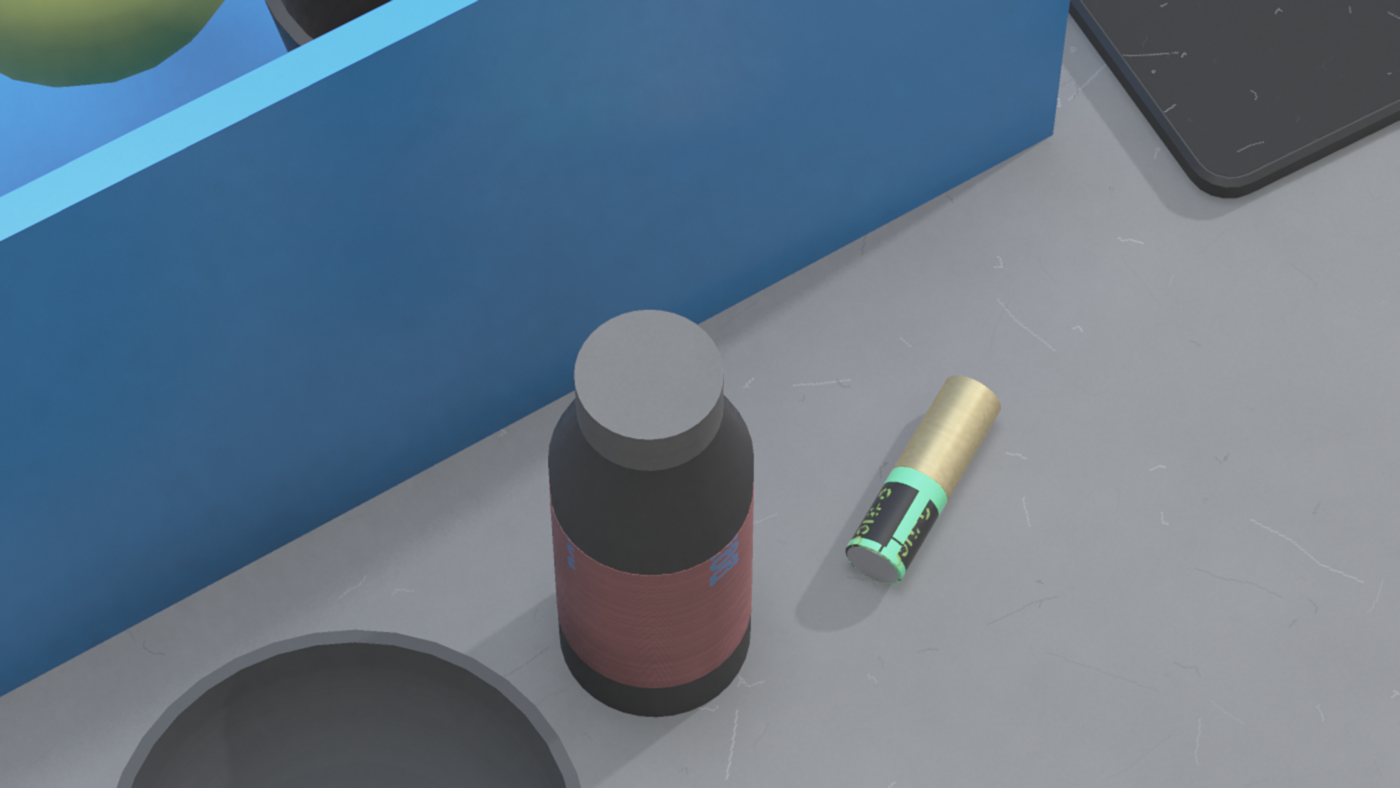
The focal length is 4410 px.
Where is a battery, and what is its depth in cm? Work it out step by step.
Position in the image: (923, 479)
Edges: (866, 575), (981, 383)
Size in the image = √((981 − 866)² + (575 − 383)²) = 224 px
Real size ≈ 5.2 cm
Distance from the camera = focal length × real size ÷ size in the image = 4410 × 5.2 ÷ 224 = 102.4 cm
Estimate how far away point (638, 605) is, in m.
0.93
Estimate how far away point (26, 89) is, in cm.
105.3
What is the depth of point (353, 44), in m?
0.86
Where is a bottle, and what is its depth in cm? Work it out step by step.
Position in the image: (652, 518)
Edges: (551, 513), (753, 513)
Size in the image = 753 − 551 = 202 px
Real size ≈ 4.2 cm
Distance from the camera = focal length × real size ÷ size in the image = 4410 × 4.2 ÷ 202 = 91.7 cm
